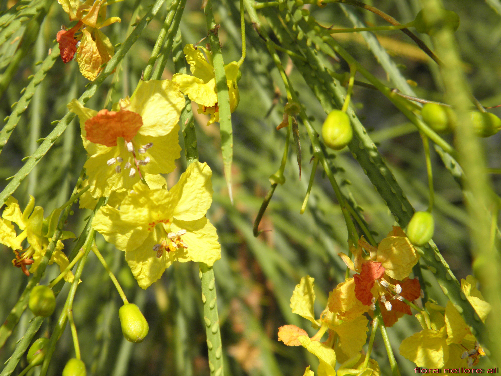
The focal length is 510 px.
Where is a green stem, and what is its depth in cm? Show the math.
Location: (370, 28)
Opposite edges: (328, 31), (413, 25)
Span in pixels = √((413 − 328)² + (31 − 25)²) = 85 px
Real span ≈ 1.6 cm
Depth = focal length × real span / span in pixels = 510 × 1.6 / 85 = 9.6 cm
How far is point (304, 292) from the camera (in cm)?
11.5
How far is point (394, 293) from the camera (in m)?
0.105
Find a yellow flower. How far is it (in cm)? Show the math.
Location: (163, 225)
Opposite edges: (116, 246), (211, 202)
Span in pixels = √((211 − 116)² + (246 − 202)²) = 105 px
Real span ≈ 2.1 cm
Depth = focal length × real span / span in pixels = 510 × 2.1 / 105 = 10.2 cm
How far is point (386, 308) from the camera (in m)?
0.105
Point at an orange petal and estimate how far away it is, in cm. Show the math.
Location: (112, 127)
Opposite edges: (85, 132), (142, 121)
Span in pixels = √((142 − 85)² + (132 − 121)²) = 58 px
Real span ≈ 1.1 cm
Depth = focal length × real span / span in pixels = 510 × 1.1 / 58 = 9.7 cm
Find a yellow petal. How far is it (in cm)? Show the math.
Location: (193, 192)
Opposite edges: (185, 220), (201, 163)
Span in pixels = √((201 − 185)² + (220 − 163)²) = 59 px
Real span ≈ 1.2 cm
Depth = focal length × real span / span in pixels = 510 × 1.2 / 59 = 10.4 cm
